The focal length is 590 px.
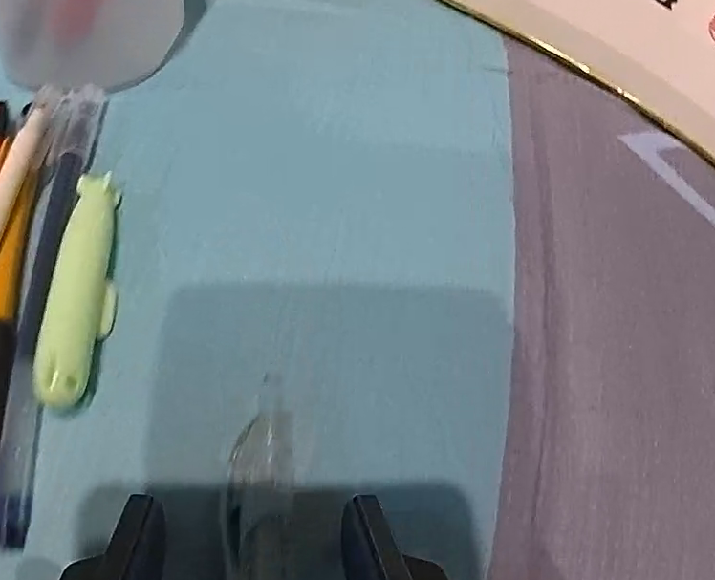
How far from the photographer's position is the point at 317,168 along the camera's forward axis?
17.6 centimetres

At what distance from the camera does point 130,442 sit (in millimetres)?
123

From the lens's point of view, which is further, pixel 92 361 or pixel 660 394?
pixel 660 394

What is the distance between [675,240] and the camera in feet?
0.64

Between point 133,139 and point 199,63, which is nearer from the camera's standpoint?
point 133,139

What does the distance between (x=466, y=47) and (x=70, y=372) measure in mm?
195

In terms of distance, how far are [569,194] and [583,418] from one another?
0.262 ft

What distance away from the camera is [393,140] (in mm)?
189

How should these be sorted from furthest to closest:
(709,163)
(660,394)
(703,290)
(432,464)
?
(709,163), (703,290), (660,394), (432,464)

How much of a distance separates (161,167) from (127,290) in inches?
1.73

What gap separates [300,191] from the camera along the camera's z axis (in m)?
0.17

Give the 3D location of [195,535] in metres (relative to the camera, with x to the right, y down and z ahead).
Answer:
(-0.034, 0.053, 0.116)

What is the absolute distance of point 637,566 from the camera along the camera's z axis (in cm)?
13.1

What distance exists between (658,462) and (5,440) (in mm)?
171

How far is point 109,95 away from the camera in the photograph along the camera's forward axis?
0.18 m

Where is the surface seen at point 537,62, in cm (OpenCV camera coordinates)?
(7.9, -9.7, 23.1)

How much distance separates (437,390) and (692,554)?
0.09 meters

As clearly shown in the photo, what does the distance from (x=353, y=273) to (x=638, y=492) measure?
0.10m

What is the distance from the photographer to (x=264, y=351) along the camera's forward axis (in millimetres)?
142

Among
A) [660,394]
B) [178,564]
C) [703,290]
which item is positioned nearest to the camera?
[178,564]

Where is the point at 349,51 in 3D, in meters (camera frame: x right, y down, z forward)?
(0.000, -0.091, 0.211)

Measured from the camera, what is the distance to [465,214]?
0.18 metres

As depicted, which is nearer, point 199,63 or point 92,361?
point 92,361
